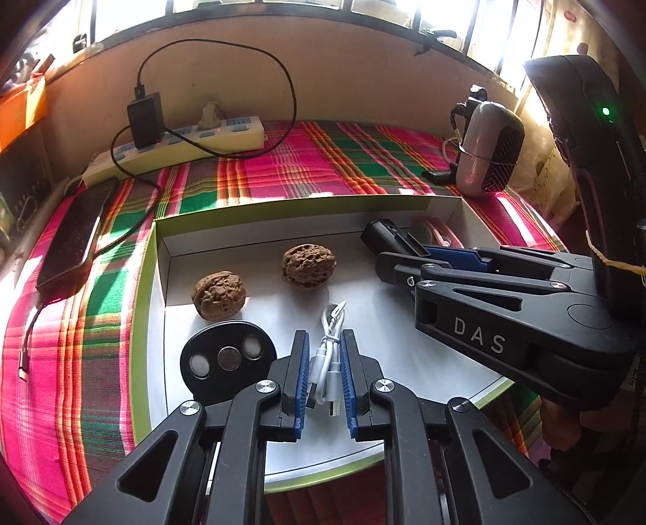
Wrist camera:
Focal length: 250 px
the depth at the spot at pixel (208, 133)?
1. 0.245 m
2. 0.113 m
1. 0.245 m
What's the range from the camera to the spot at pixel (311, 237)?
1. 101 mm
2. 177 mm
2. 177 mm
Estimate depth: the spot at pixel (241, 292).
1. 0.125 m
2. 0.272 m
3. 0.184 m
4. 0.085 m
1. 0.125 m
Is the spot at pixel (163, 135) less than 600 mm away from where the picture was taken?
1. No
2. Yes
2. Yes
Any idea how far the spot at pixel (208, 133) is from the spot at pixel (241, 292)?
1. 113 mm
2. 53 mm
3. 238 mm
3. 238 mm
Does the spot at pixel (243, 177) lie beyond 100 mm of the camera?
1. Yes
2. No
1. Yes
